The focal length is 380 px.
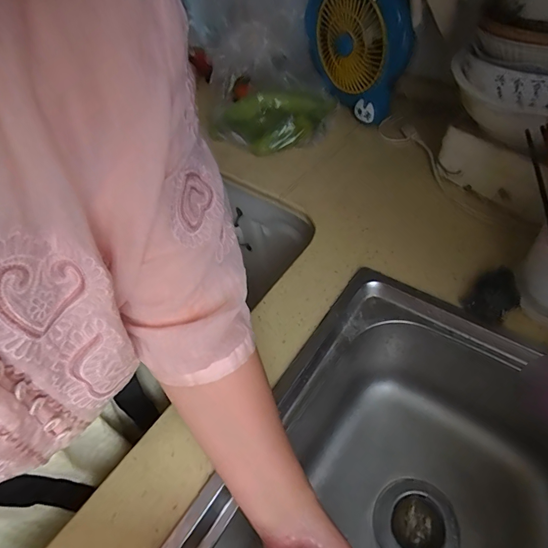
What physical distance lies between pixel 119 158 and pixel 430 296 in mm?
424

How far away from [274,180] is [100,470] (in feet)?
1.683

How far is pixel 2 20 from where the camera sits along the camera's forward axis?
159mm

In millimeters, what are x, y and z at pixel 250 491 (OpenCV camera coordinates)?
(-20, 193, 341)

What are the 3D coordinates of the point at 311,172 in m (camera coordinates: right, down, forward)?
(0.075, -0.193, 0.722)

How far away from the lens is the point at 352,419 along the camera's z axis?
59.5 cm

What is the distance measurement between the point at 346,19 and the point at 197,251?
65.4 cm

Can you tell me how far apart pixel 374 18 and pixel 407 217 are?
1.195 ft

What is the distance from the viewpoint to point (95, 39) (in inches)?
7.04

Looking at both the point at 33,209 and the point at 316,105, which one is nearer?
the point at 33,209

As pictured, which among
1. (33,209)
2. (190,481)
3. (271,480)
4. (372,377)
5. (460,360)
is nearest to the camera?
(33,209)

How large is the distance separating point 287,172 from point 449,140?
0.952ft

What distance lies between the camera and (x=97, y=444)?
1.517 ft

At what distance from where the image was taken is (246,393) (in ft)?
1.119

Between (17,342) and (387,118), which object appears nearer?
(17,342)

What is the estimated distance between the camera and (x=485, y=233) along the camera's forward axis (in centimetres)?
56.2

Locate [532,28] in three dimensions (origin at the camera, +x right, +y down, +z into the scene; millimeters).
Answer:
(317, -301, 437)

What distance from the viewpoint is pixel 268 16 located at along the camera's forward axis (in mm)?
771

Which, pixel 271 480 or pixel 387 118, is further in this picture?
pixel 387 118

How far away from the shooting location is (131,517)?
1.320 feet

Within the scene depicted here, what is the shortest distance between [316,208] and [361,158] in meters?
0.177

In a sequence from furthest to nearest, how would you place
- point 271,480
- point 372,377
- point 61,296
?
point 372,377 > point 271,480 > point 61,296

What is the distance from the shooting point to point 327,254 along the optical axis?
58.3 centimetres
